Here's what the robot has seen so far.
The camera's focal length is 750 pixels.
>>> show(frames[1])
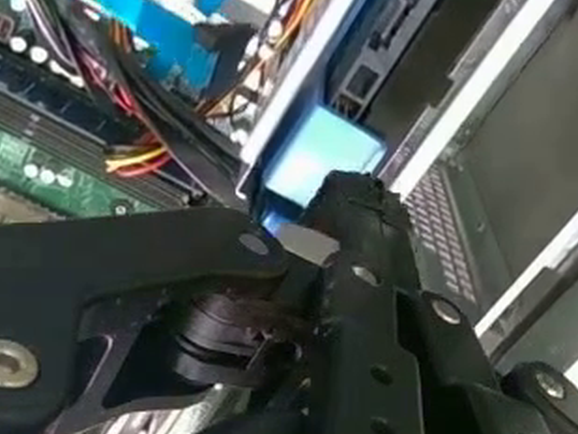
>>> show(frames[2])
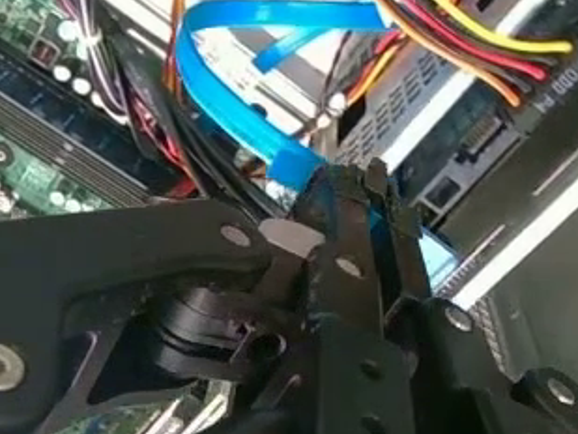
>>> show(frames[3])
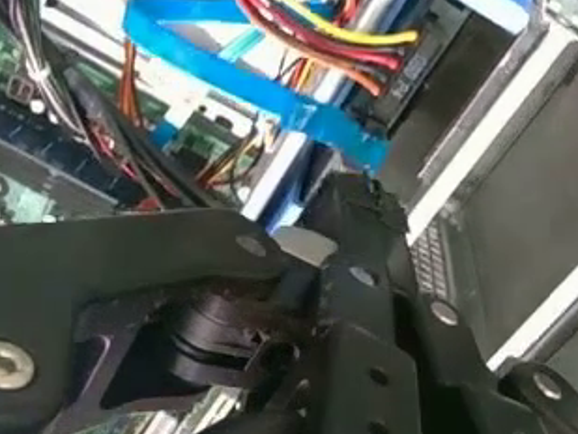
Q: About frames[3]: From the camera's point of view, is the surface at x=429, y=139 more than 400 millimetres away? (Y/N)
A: N
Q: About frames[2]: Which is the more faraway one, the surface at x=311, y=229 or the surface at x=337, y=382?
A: The surface at x=311, y=229
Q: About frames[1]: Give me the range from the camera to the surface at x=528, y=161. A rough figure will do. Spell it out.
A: Two hundred seventy-four millimetres
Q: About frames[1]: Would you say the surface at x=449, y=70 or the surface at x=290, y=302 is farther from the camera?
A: The surface at x=449, y=70
